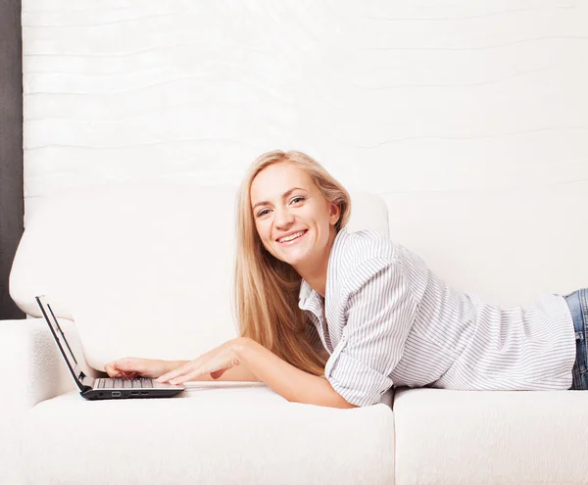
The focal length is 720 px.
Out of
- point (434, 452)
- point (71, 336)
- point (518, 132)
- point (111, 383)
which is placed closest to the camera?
point (434, 452)

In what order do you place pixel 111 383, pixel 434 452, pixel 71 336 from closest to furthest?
pixel 434 452 → pixel 111 383 → pixel 71 336

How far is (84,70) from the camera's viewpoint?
265cm

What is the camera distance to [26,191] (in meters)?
2.64

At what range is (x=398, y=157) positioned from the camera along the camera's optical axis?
254cm

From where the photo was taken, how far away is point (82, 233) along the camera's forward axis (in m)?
2.12

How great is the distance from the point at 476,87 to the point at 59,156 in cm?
152

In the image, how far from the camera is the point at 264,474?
1.33 metres

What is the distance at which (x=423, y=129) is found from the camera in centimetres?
254

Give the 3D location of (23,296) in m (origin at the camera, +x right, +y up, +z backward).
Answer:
(-0.77, -0.15, -2.05)

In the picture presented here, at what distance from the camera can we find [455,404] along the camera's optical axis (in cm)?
138

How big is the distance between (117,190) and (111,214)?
91 millimetres

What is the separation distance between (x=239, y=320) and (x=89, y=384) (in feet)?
1.28

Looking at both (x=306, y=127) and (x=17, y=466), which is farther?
(x=306, y=127)

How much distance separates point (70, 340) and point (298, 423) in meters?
0.84

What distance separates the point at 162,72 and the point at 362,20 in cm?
75

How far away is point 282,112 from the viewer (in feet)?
8.47

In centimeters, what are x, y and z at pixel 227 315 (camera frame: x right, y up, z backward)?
(-18, -20, -201)

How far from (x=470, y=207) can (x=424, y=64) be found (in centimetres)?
68

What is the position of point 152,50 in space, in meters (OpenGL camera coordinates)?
(-0.52, 0.70, -2.64)

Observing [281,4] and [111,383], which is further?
[281,4]

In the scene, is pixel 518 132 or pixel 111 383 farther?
pixel 518 132

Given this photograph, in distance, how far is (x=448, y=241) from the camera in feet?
6.89
